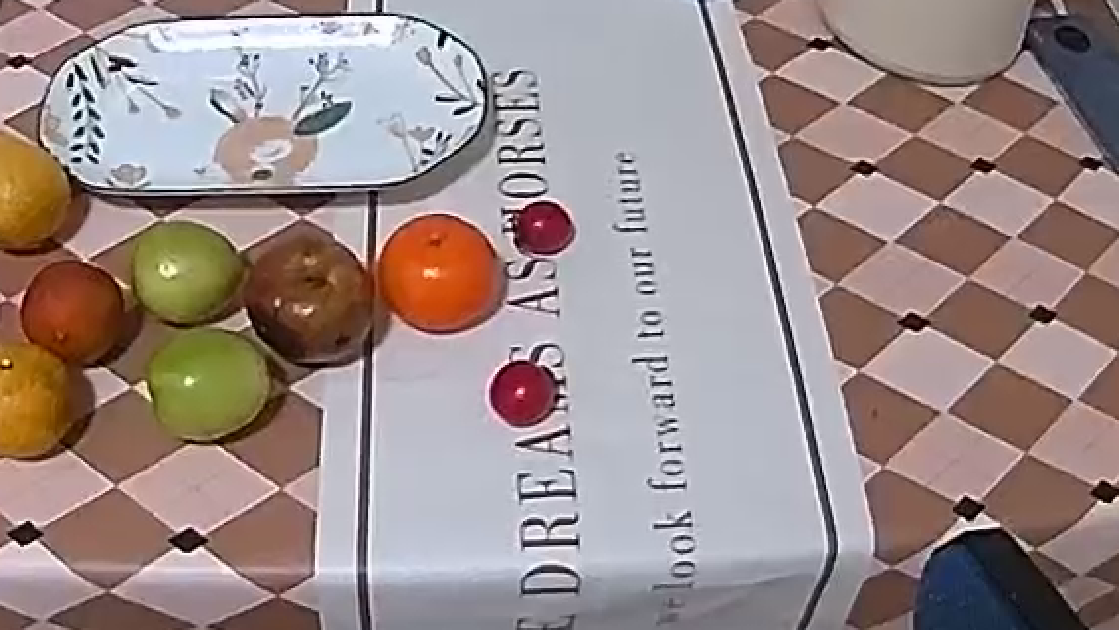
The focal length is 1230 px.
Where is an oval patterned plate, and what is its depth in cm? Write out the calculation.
Location: (264, 119)
Endpoints: (36, 118), (497, 100)
Size in pixels = √((497 - 36)² + (118 - 100)²) = 461 px
True size ≈ 28.8 cm
Distance = focal length × true size / size in pixels = 1230 × 28.8 / 461 = 76.8 cm
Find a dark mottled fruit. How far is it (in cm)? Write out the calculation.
Location: (311, 298)
Endpoints: (277, 232), (343, 363)
Size in pixels = √((343 - 277)² + (363 - 232)²) = 147 px
True size ≈ 7.4 cm
Distance = focal length × true size / size in pixels = 1230 × 7.4 / 147 = 61.9 cm
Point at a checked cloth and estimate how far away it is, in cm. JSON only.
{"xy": [971, 270], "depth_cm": 65.9}
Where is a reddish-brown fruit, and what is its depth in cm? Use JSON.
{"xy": [76, 308], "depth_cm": 61.5}
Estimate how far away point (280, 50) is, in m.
0.793
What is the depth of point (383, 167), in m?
0.722
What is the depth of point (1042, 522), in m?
0.544
